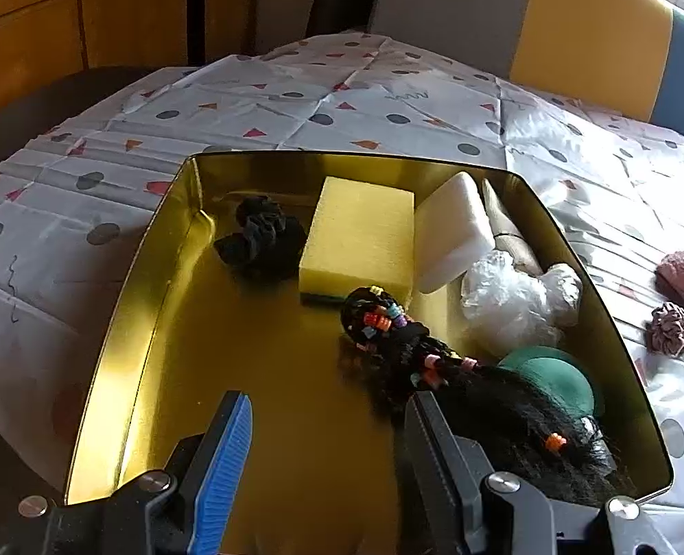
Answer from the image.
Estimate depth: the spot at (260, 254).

~269 mm.

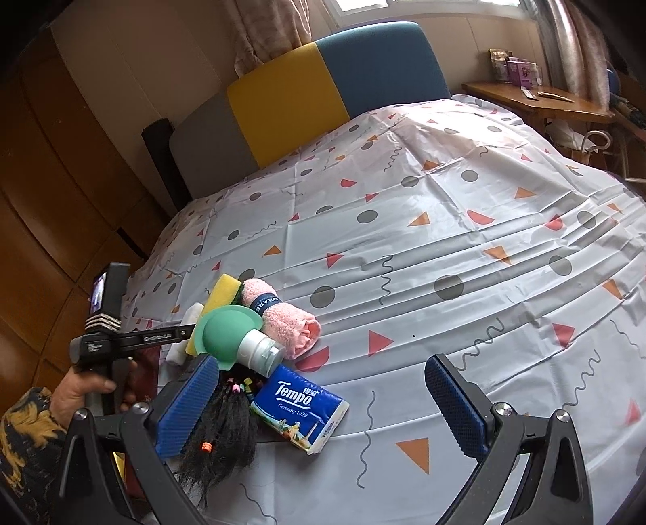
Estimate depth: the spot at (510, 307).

~181 mm.

